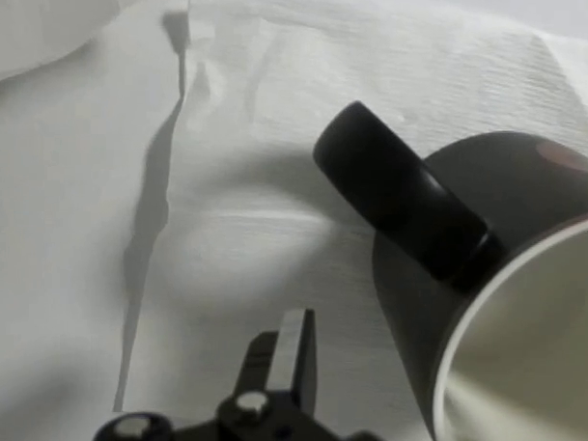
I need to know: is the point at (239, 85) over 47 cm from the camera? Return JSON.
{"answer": false}
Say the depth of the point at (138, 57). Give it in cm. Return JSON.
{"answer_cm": 20.3}
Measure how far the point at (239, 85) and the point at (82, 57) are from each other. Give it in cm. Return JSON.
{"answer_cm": 4.6}
